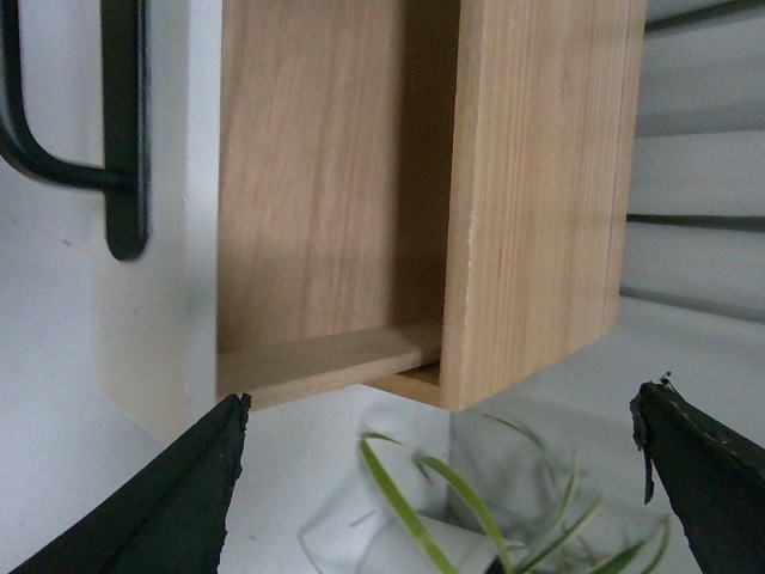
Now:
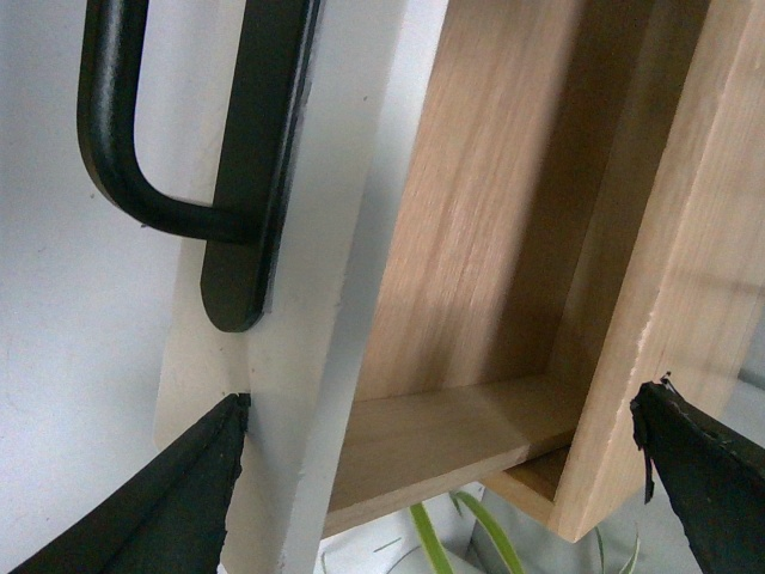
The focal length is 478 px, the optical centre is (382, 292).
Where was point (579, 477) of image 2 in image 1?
[451, 358]
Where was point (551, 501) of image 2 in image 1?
[438, 385]
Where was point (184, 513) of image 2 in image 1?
on the gripper
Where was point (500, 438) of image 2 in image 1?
[395, 350]
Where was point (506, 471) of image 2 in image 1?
[402, 373]
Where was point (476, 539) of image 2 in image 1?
[450, 504]
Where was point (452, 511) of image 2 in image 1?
[420, 479]
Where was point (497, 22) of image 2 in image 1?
[328, 22]
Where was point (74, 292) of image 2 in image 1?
[12, 310]
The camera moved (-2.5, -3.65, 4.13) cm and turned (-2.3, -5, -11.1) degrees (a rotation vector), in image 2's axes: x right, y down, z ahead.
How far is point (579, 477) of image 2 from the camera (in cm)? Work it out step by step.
In image 1: (451, 358)
Lens distortion: small
With the camera's turn undone = (451, 358) rotated by (2.3, 5, 11.1) degrees = (481, 356)
Parallax in y = 356 − 477 = -121 px
Pixels from centre = 356 − 292 = 64 px
Depth = (focal length × move down − pixels from centre × move ahead) ÷ parallax = (478 × (-3.65) − 64 × 4.13) ÷ (-121) = (-1744.7 − 264.32) ÷ (-121) = -2009.02 ÷ (-121) = 16.6 cm
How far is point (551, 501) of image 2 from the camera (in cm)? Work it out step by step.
In image 1: (438, 385)
Lens distortion: small
With the camera's turn undone = (438, 385) rotated by (2.3, 5, 11.1) degrees = (463, 379)
Parallax in y = 379 − 501 = -122 px
Pixels from centre = 379 − 292 = 87 px
Depth = (focal length × move down − pixels from centre × move ahead) ÷ parallax = (478 × (-3.65) − 87 × 4.13) ÷ (-122) = (-1744.7 − 359.31) ÷ (-122) = -2104.01 ÷ (-122) = 17.2 cm
